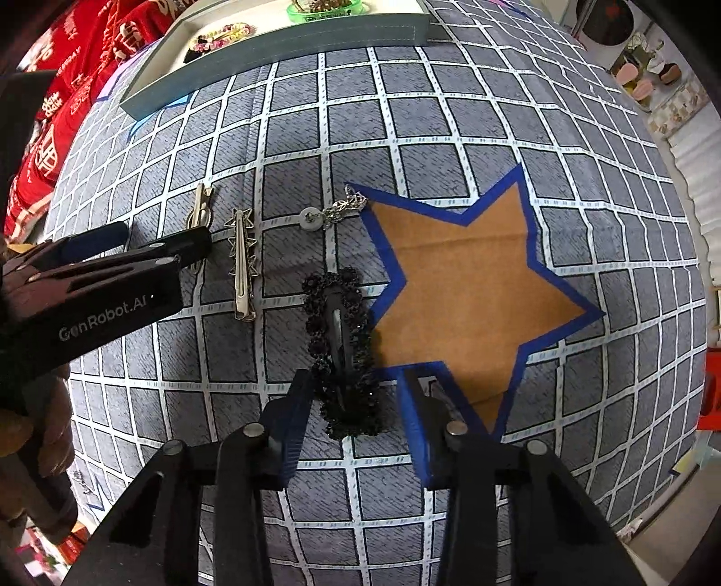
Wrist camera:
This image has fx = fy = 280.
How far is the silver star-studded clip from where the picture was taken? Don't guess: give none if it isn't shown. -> Approximately 5.2 inches.
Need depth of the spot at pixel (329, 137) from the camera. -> Approximately 5.4 inches.
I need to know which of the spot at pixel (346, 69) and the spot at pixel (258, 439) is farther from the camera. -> The spot at pixel (346, 69).
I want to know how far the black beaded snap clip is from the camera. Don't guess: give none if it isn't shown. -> Approximately 4.8 inches.
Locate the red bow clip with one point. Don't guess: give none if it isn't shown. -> none
